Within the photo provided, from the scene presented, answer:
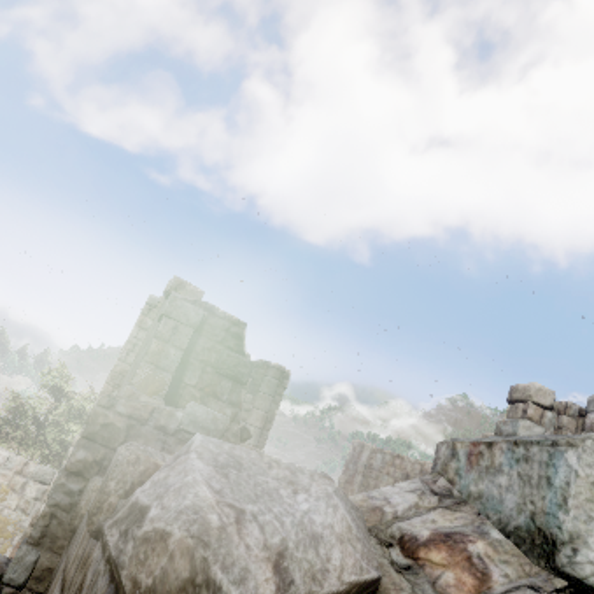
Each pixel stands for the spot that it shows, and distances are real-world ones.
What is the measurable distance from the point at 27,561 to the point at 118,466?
3359mm

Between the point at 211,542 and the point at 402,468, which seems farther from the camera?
the point at 402,468

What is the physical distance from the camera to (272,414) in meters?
21.2

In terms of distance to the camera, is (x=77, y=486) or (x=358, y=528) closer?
(x=358, y=528)

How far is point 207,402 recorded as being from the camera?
10780mm

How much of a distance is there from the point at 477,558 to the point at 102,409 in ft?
15.1

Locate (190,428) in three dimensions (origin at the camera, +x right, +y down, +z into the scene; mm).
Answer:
(-1136, 1373, 6035)

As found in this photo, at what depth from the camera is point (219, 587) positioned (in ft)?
4.54

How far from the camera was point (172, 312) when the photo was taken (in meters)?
10.7

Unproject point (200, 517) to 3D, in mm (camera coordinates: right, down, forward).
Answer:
(-252, 569, 1505)

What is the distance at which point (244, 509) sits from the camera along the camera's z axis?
1.63 m

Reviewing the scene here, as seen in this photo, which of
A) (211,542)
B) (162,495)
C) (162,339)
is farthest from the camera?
(162,339)

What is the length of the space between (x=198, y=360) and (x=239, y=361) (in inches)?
30.8

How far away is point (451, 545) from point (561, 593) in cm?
37

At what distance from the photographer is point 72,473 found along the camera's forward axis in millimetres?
5589

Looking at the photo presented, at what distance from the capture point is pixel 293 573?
1.53 metres

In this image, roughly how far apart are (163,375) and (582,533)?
899 cm

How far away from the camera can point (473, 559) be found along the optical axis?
1995 millimetres

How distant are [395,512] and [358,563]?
0.64 meters

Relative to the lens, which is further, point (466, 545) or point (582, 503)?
point (466, 545)

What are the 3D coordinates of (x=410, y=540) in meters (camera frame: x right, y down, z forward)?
(0.41, 0.88, 2.12)

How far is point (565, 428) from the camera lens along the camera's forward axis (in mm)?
13031

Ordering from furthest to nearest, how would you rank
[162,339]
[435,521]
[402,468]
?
[402,468] > [162,339] > [435,521]
